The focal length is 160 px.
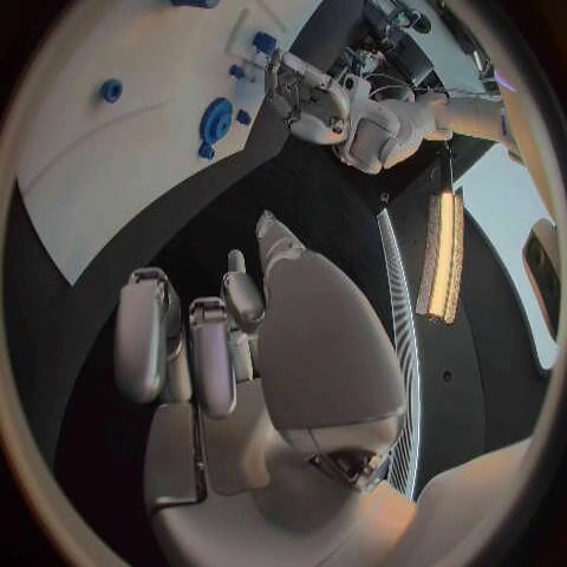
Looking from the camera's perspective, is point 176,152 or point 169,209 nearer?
point 176,152

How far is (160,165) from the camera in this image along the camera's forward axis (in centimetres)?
14.6

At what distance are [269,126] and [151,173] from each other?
0.391m

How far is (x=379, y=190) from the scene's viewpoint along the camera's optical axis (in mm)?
2175

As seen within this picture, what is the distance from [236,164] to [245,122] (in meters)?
0.168

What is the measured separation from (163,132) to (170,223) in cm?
16.7

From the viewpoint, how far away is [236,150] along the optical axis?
1.058 feet

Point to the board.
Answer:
[106, 176]

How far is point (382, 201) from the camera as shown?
7.410 ft

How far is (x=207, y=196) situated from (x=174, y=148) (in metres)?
0.205

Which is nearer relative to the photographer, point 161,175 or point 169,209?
point 161,175

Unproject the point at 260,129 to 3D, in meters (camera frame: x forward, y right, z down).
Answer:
(0.356, -0.052, -0.338)

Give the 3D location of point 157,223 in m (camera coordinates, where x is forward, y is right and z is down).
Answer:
(0.219, -0.208, -0.082)

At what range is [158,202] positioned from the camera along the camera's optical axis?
193 millimetres

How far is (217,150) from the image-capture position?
25.3 cm

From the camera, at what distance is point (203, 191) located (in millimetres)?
316

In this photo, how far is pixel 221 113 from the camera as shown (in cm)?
16.9
